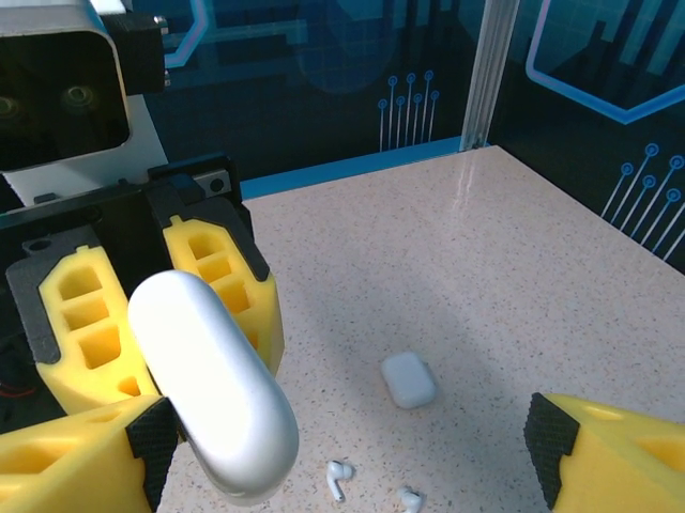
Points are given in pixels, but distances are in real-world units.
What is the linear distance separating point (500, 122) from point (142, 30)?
2.687 feet

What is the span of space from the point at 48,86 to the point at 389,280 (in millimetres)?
475

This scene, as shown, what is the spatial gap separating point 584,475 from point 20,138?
155 millimetres

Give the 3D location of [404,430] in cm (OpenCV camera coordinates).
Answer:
(5.8, 16.4, 40.5)

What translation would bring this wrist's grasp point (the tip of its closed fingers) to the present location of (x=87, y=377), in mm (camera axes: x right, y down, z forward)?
(-67, -5, 13)

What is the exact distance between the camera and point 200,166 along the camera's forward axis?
0.566 ft

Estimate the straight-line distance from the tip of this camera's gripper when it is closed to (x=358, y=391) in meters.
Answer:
0.358

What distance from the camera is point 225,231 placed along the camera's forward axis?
143mm

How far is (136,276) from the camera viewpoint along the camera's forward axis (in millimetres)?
164

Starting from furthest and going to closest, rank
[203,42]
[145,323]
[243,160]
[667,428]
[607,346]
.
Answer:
[243,160] → [203,42] → [607,346] → [145,323] → [667,428]

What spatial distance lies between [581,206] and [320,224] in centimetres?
42.7

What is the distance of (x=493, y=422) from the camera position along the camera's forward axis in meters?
0.410

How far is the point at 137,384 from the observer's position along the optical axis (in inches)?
4.29

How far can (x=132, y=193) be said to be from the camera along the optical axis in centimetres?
14.8

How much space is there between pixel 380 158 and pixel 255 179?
0.244 meters

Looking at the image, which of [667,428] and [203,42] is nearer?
[667,428]

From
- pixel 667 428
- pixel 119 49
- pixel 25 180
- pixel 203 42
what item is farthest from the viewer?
pixel 203 42

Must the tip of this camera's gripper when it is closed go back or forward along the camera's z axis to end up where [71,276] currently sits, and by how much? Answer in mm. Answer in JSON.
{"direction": "forward", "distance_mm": 30}

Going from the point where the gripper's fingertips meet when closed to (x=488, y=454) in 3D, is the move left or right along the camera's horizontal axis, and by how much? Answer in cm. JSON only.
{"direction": "right", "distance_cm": 13.3}

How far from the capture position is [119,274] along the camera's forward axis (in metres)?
0.160

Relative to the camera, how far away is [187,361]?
0.094 metres

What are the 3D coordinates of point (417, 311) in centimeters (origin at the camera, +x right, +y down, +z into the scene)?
(9.1, 6.3, 51.8)

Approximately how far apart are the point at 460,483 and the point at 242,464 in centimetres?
34.6

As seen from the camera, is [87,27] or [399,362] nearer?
[87,27]

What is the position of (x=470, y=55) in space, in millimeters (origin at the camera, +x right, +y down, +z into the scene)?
(236, -385, 778)

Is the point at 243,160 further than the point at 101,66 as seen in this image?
Yes

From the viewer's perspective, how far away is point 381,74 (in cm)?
73.6
